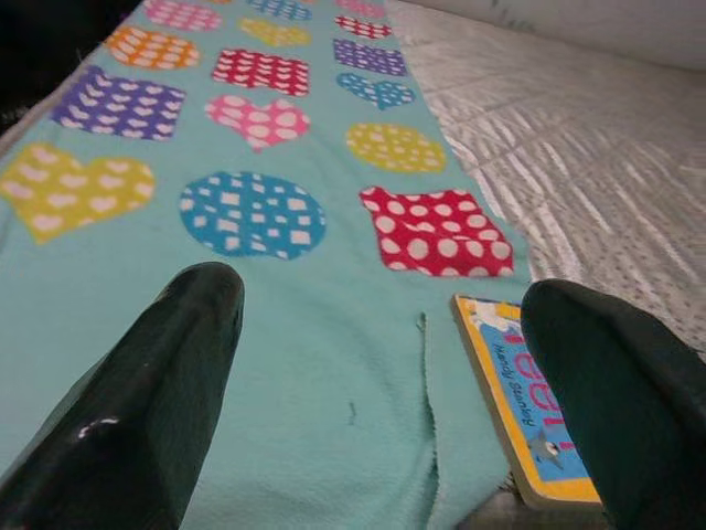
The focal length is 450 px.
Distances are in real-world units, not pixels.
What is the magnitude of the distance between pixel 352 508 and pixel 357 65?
0.691m

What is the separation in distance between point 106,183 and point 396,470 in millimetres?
324

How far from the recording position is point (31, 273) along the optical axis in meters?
0.293

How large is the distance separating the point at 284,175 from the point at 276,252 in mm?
120

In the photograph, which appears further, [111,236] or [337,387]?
[111,236]

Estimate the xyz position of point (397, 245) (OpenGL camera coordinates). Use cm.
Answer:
(3.5, 1.7, -39.8)

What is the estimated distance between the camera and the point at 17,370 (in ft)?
0.799

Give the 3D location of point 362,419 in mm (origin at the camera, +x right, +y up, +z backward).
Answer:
(3, -91, -265)

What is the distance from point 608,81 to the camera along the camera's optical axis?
1.105 meters

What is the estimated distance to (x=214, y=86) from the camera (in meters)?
0.566

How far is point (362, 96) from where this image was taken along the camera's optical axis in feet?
2.141

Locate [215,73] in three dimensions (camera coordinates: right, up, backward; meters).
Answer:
(-0.188, 0.253, -0.594)

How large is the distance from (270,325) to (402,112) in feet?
1.457

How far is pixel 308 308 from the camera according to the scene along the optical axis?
32.4 cm

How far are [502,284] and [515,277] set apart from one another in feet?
0.065

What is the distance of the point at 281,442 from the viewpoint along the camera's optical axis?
0.247 metres

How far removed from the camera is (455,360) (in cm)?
31.2

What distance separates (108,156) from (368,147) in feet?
0.906

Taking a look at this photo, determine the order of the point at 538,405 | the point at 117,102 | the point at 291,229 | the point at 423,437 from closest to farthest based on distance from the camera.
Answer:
the point at 423,437 < the point at 538,405 < the point at 291,229 < the point at 117,102

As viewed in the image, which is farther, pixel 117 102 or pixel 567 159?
pixel 567 159

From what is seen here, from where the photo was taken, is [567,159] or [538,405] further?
[567,159]

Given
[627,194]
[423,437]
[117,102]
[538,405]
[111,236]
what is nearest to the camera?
[423,437]

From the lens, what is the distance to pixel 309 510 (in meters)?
0.225
